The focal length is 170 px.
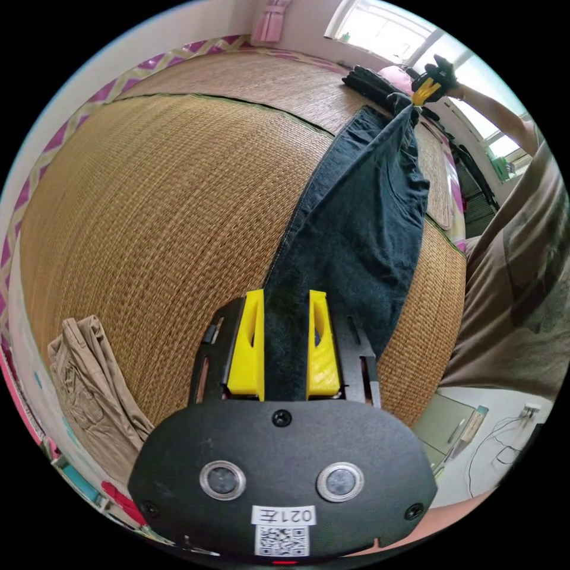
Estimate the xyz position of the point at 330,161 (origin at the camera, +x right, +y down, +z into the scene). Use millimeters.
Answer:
(98, -284, 301)

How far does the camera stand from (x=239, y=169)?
273mm

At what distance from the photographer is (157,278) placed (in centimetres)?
23.5

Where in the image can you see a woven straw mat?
[154, 208]

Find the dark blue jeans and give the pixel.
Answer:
(356, 225)

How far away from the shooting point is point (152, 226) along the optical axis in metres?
0.237

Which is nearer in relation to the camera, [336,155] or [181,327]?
[181,327]

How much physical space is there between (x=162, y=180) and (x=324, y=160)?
34.9cm

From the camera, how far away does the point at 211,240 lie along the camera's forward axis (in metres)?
0.255

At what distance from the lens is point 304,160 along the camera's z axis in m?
0.298

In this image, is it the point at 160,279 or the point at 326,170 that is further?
the point at 326,170

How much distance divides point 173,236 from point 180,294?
102 mm

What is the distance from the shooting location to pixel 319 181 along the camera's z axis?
0.939 feet

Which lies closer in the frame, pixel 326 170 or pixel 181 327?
pixel 181 327

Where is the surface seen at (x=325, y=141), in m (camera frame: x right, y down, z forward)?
(0.101, -0.381, 0.320)

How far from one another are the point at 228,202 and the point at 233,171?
7.7cm

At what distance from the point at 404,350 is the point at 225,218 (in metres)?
0.406

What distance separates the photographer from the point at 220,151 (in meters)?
0.268

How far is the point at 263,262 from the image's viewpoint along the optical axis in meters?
0.266
